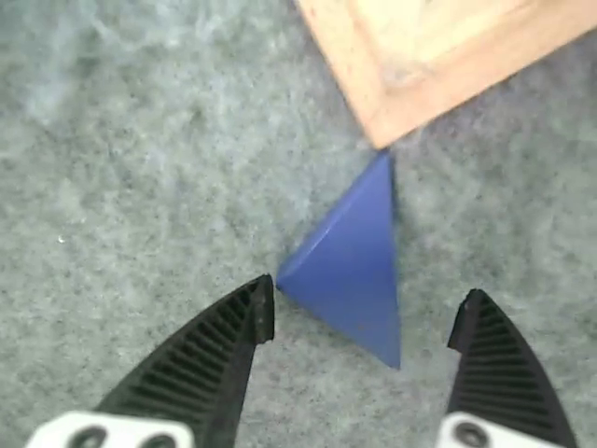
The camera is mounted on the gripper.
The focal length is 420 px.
What depth would a depth sensor at the camera report for the surface at x=415, y=215? Use a full sentence.
Relative to the camera, the surface at x=415, y=215 sits at a depth of 12.3 cm.
Which of the surface at x=286, y=407 or the tray @ x=466, y=70 is the shorter distance from the camera? Use a full sentence.
Out of the surface at x=286, y=407 and the tray @ x=466, y=70, closest to the camera is the tray @ x=466, y=70.
Distance of the surface at x=144, y=202 from the lens? Use a full sentence.
The surface at x=144, y=202 lies at roughly 12.0 cm from the camera.
Camera distance of the surface at x=314, y=15? Use a full sentence.
The surface at x=314, y=15 is at a depth of 9.8 cm.
What is the depth value of the surface at x=577, y=341? Use a full sentence.
From the lens, the surface at x=577, y=341 is about 13.8 cm away.
Can you tell how far the surface at x=354, y=343 is from the camera? Use a full sentence.
Along the camera's viewing axis, the surface at x=354, y=343 is 13.7 cm out.
From where this photo was taken, how far away is the surface at x=385, y=323? Use a full sentence.
From the lens, the surface at x=385, y=323 is about 12.0 cm away.
